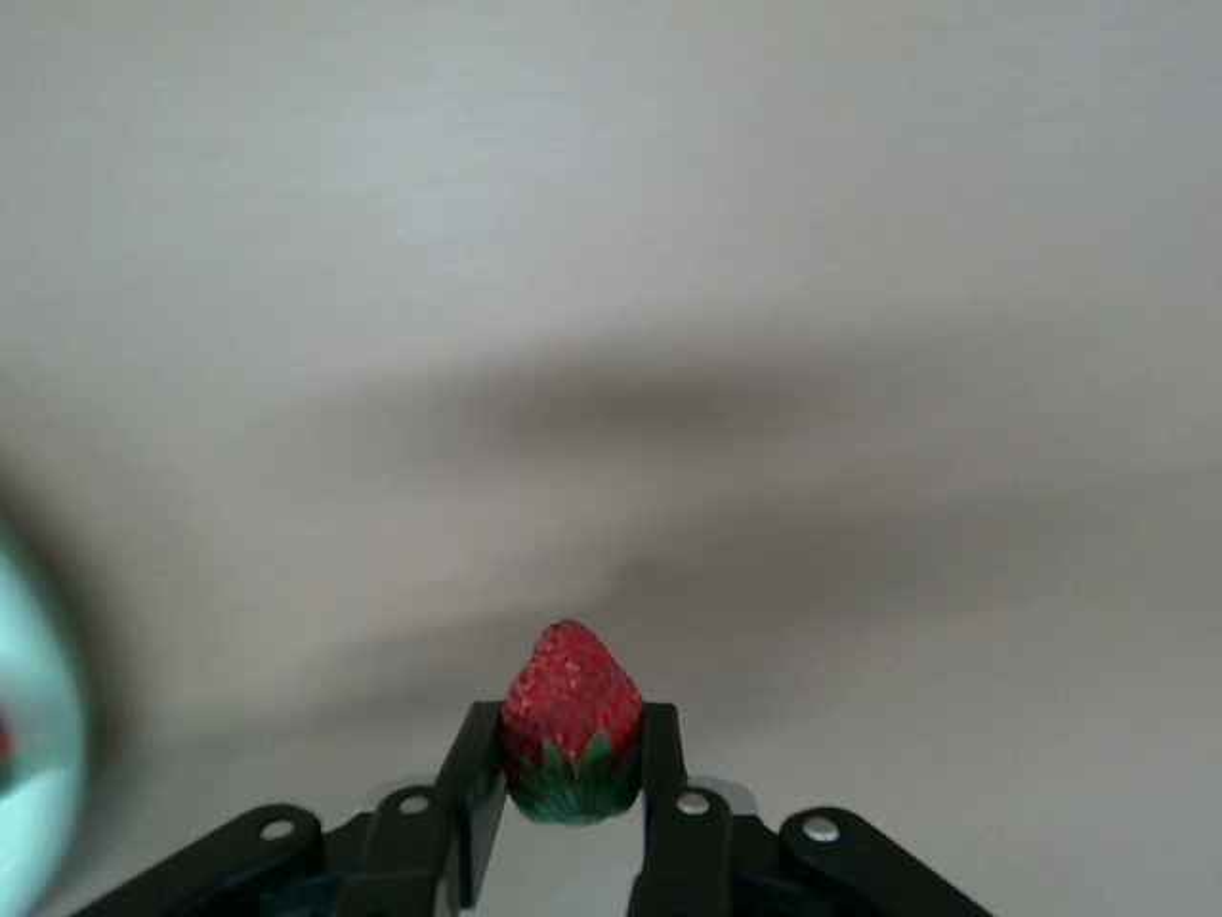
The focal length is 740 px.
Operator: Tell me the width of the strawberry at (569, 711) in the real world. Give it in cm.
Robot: 2.7 cm
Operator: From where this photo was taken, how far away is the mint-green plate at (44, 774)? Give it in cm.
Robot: 19.2 cm
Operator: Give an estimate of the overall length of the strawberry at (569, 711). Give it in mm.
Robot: 39 mm
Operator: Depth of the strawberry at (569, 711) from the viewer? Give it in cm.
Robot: 14.1 cm
